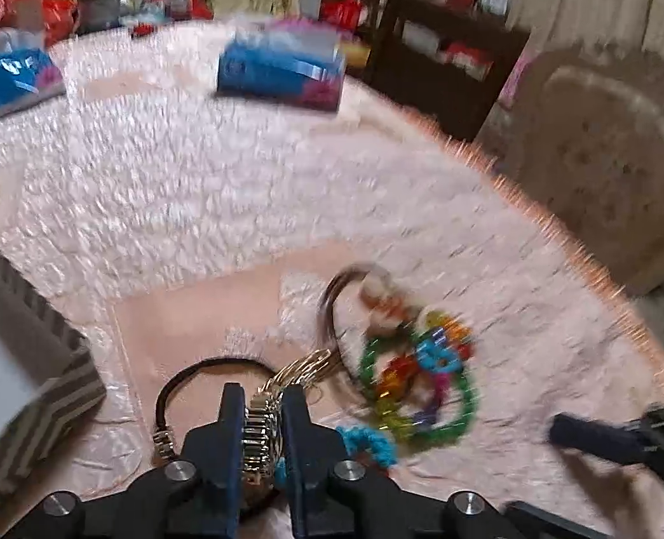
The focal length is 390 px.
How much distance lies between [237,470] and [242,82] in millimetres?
395

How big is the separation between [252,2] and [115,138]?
9.428 feet

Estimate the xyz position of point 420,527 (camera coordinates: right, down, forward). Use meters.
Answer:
(0.021, 0.052, 0.067)

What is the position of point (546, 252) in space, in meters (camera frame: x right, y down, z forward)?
(0.183, -0.017, 0.296)

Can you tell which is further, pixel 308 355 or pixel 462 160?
pixel 462 160

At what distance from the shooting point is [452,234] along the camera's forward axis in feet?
0.907

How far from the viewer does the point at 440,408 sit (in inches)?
6.41

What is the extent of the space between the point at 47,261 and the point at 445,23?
0.929 m

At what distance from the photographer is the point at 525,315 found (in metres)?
0.234

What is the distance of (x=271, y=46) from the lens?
1.212 ft

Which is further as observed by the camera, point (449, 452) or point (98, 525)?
point (449, 452)

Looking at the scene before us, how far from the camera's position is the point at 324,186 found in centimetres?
28.1

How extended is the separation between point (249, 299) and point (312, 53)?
1.000 feet

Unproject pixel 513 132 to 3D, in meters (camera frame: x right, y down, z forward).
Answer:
(0.391, -0.289, 0.725)

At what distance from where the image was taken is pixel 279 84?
38.0 cm

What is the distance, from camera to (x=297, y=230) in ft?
0.778

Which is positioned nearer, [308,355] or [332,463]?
[332,463]

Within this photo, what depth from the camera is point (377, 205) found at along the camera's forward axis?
0.913 ft

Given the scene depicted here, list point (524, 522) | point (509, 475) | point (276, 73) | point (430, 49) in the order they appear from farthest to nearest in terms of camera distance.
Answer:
point (430, 49) → point (276, 73) → point (509, 475) → point (524, 522)

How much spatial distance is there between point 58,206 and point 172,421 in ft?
0.568

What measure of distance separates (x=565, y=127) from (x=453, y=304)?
2.107 feet

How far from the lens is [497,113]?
80.3cm

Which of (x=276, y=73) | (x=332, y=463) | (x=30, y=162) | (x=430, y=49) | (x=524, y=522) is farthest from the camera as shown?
(x=430, y=49)
